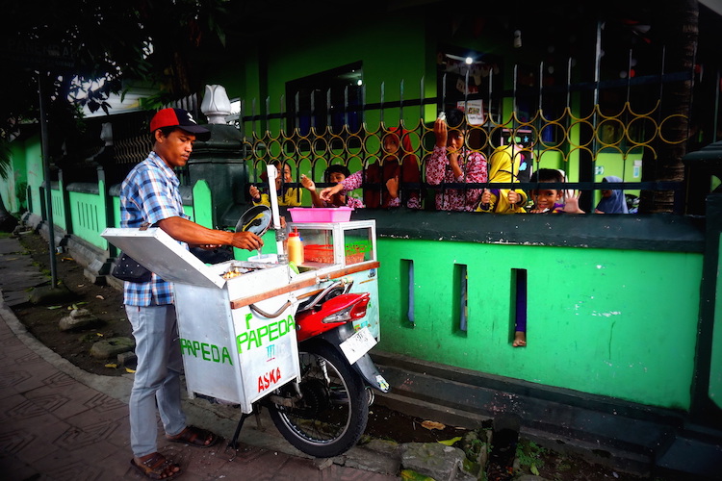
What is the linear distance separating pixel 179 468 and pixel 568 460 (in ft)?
8.30

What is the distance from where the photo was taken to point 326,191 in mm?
4391

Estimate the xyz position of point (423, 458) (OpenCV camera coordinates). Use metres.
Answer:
(0.38, 1.34, 2.79)

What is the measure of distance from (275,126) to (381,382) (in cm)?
769

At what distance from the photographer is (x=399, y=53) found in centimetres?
700

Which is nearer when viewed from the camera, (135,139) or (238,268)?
(238,268)

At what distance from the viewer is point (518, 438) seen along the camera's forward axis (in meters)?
3.21

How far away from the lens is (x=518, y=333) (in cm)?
353

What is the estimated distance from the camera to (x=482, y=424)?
131 inches

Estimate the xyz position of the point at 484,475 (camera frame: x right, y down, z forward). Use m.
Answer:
(0.78, 1.49, 2.89)

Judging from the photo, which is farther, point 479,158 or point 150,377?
point 479,158

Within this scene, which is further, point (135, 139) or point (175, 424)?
point (135, 139)

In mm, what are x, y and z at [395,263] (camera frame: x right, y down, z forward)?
(299, 198, 3982)

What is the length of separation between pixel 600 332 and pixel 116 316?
20.0ft

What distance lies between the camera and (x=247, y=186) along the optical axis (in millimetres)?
5168

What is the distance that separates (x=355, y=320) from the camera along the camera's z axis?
10.5 feet

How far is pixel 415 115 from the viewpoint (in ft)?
22.7

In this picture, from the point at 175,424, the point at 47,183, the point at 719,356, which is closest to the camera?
the point at 719,356

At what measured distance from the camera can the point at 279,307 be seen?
2674 millimetres

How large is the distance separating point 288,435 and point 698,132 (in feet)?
36.7

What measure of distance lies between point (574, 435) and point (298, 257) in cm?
226

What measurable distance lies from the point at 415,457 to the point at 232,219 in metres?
3.17

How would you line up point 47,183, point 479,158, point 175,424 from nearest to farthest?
point 175,424
point 479,158
point 47,183
